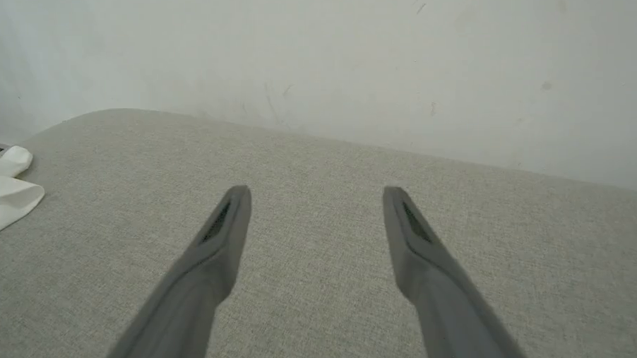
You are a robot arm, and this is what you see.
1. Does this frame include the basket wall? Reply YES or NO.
NO.
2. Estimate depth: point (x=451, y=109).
46.4 cm.
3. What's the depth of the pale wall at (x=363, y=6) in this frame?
42.9 cm.
